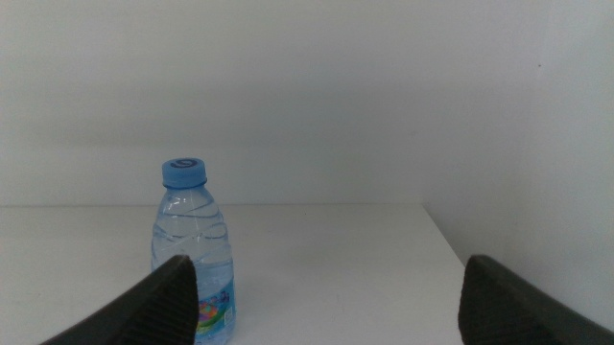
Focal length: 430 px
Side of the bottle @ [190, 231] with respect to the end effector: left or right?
left
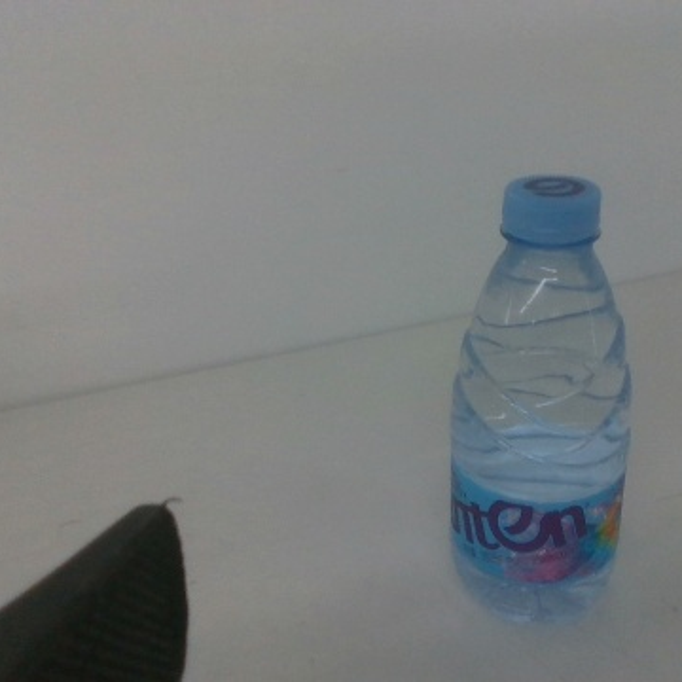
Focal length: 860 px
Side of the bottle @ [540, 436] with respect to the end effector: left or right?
right
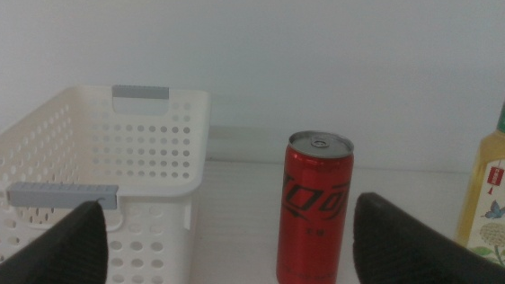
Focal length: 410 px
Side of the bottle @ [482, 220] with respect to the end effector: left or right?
right
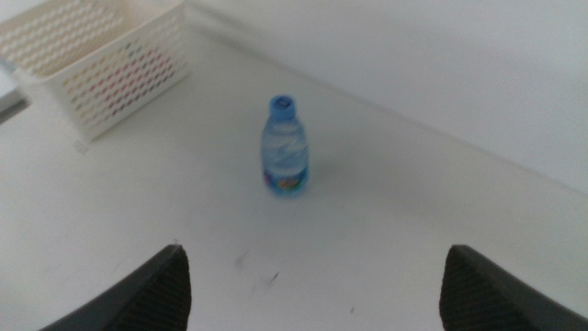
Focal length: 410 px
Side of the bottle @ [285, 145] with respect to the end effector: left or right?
left
